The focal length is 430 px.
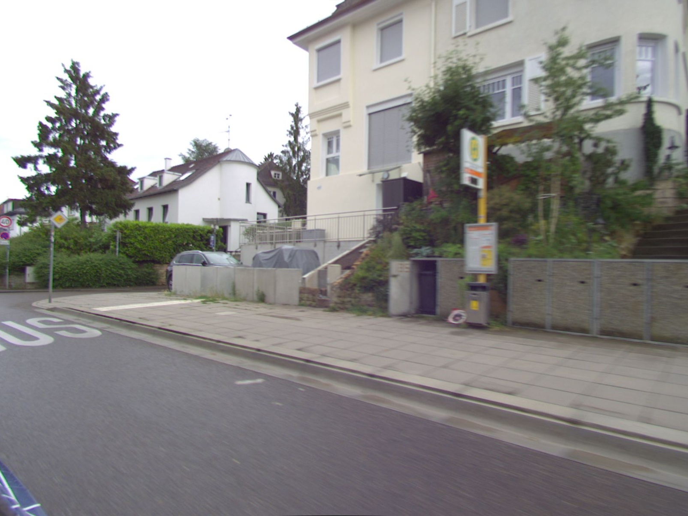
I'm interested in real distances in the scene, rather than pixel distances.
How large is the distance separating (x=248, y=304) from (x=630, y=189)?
10.1 m

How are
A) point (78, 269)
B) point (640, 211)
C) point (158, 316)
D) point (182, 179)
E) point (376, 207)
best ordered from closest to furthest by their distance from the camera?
point (640, 211)
point (158, 316)
point (376, 207)
point (78, 269)
point (182, 179)

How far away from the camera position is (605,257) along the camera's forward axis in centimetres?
782

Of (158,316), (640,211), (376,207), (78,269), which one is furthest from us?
(78,269)

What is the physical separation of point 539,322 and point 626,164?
492cm

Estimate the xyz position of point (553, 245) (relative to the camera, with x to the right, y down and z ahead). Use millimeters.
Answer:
(4039, -227, 8356)

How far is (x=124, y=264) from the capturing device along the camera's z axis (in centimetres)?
2351

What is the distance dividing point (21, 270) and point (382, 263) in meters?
21.5

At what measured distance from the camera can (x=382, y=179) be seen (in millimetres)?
15978

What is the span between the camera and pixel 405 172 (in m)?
15.3

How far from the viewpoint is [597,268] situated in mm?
6980

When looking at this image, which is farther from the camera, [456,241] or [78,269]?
[78,269]

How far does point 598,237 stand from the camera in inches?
353

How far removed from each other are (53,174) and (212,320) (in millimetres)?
24852

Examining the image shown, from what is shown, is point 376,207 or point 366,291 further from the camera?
point 376,207

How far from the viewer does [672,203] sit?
10.3 m

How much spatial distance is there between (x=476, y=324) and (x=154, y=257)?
848 inches

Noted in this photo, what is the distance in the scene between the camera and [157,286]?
981 inches

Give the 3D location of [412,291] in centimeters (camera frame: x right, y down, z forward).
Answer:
(146, 70, 921)

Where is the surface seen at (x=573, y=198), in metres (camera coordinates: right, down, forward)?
(5.15, -1.29, 9.72)

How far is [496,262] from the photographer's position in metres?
7.61

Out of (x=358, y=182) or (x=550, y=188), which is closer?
(x=550, y=188)

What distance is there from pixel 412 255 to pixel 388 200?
6.20 meters
